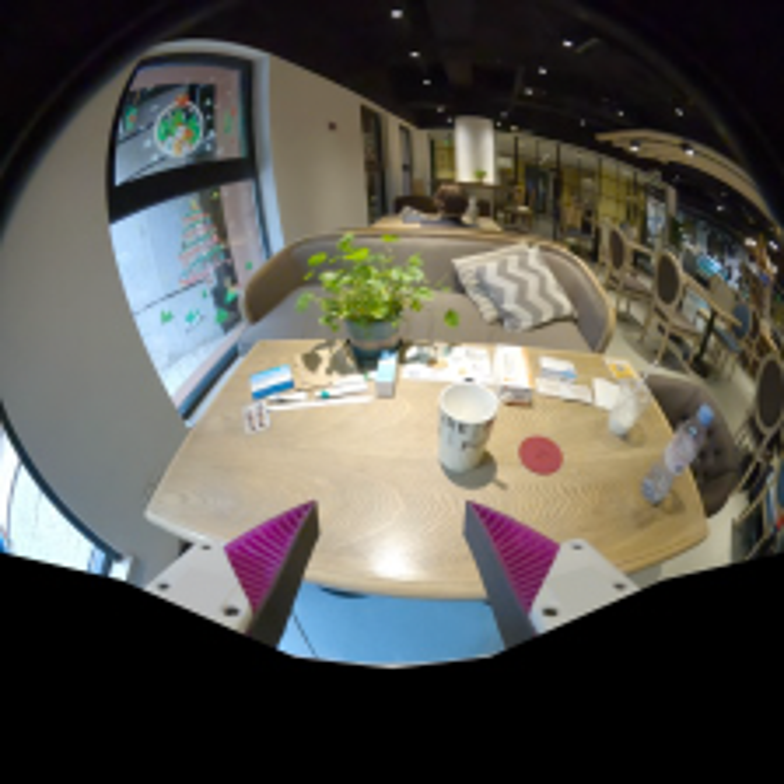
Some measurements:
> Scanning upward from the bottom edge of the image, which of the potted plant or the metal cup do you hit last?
the potted plant
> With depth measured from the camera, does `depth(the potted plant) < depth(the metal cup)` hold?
no
